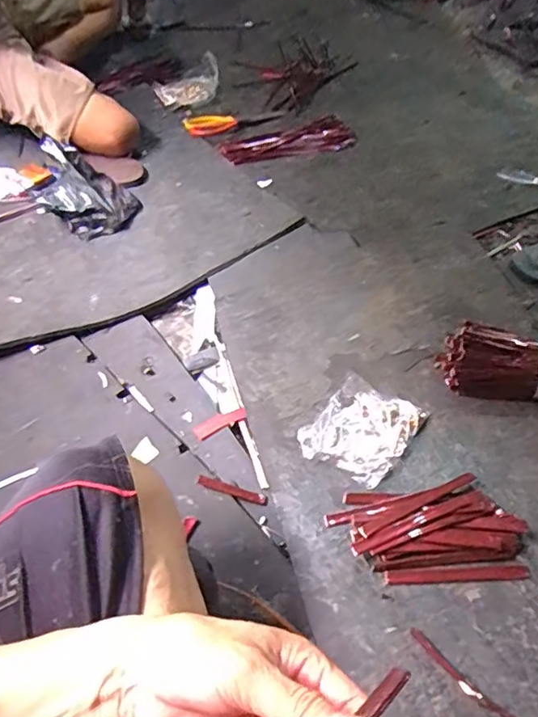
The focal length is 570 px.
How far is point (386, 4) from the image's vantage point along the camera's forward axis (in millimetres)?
1590

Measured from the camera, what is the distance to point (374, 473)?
666mm

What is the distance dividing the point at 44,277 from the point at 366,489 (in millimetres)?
655

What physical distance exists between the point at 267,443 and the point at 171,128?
87.3cm

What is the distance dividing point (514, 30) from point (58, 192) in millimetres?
1170

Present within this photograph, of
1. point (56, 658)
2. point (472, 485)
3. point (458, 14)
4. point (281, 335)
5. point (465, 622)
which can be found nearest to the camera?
point (56, 658)

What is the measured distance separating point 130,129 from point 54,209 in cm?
24.3

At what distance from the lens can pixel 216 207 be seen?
42.14 inches

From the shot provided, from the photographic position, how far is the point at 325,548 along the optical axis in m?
0.617

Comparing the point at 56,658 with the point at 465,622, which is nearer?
the point at 56,658

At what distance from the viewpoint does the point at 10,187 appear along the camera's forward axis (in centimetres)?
116.4

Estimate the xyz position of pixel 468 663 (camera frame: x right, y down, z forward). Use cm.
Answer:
(18.8, 28.7, 53.3)

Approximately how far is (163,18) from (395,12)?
25.06 inches

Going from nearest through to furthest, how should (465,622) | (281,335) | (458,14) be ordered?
(465,622)
(281,335)
(458,14)

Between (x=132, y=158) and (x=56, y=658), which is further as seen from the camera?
(x=132, y=158)

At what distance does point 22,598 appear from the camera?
426 millimetres

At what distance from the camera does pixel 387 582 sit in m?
0.585

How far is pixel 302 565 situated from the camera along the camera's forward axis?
611 mm

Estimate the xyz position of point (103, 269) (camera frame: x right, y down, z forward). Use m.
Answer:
(-0.280, -0.151, 0.982)

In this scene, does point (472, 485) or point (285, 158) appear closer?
point (472, 485)

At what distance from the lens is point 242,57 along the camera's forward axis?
1485mm

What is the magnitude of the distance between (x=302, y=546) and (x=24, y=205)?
0.836 meters

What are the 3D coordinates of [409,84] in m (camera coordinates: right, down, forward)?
(0.329, -0.640, 1.327)
